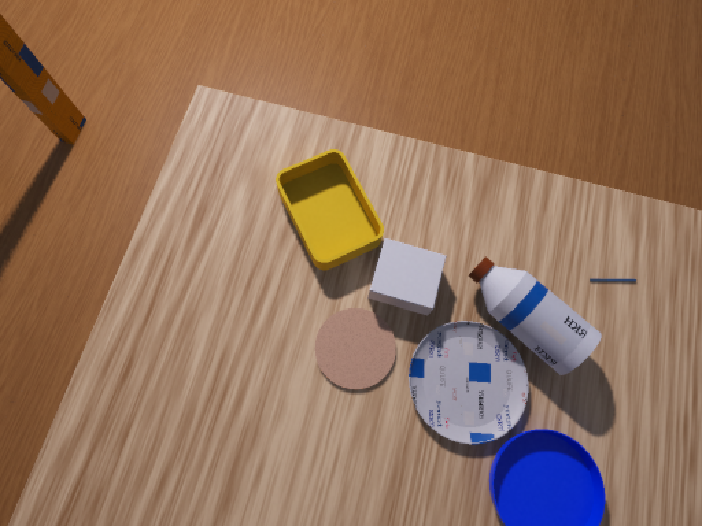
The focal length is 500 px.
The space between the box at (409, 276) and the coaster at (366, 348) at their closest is 14 mm.
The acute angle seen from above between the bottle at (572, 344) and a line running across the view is 43 deg.
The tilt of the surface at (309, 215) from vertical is 90 deg.
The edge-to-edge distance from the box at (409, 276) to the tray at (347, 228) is 5 mm.
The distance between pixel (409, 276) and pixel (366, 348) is 95 mm.
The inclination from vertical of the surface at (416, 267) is 90 deg.
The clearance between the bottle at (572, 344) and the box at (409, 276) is 30 mm.
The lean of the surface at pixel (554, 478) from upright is 90 deg.
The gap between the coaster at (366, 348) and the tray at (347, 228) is 52 mm.
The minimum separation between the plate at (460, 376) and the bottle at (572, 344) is 9 mm.
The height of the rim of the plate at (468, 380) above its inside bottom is 8 mm.
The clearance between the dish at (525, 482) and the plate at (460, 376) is 7 mm.
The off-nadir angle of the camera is 18 deg.
